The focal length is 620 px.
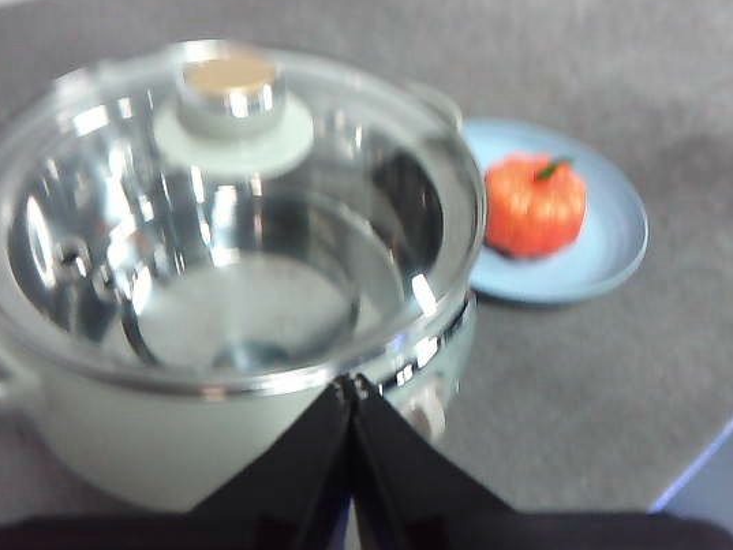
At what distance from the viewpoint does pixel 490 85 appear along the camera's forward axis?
59.8 cm

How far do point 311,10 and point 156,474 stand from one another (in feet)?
1.77

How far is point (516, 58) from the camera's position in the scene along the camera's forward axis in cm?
63.8

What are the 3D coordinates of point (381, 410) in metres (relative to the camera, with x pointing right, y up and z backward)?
(0.003, -0.024, -0.112)

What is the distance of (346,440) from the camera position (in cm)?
10.9

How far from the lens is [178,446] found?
0.795ft

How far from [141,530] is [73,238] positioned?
286 millimetres

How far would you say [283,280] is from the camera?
36.5 cm

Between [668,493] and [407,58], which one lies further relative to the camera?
[407,58]

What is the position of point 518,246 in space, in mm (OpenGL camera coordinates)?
(107, 20, -441)

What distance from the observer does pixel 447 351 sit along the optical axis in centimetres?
25.9

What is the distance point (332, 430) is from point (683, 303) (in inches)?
16.20

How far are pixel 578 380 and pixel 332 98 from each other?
0.23 meters

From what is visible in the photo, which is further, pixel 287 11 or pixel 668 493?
pixel 287 11

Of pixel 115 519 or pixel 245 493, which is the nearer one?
pixel 115 519

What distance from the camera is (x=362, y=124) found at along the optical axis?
0.34 metres

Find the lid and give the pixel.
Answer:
[216,199]

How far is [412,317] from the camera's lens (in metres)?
0.24
